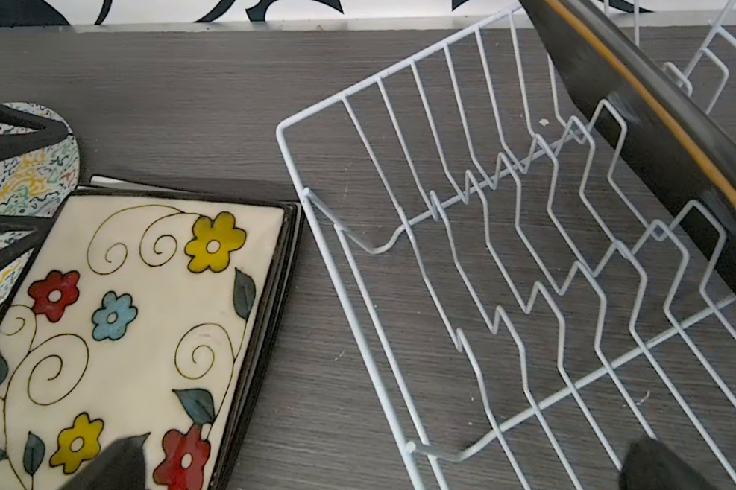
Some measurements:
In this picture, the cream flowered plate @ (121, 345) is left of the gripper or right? Left
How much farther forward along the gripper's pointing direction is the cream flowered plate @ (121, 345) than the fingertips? 8.4 inches
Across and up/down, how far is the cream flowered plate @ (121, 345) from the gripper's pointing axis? Left: 7.4 inches, down: 6.9 inches
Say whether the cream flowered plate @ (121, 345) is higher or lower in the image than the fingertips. Higher
